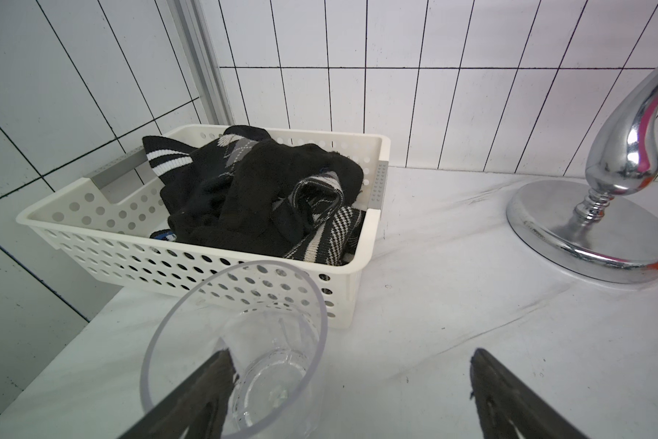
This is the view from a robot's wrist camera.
shift to point the gripper at the black socks near [253, 191] ... 3.3 in to the left / 0.3 in up
measured fingertip distance to the white basket near [168, 266] ... 7.1 in
jaw tips to the black socks near [253, 191] forward along the gripper's pointing direction ... 6.1 in
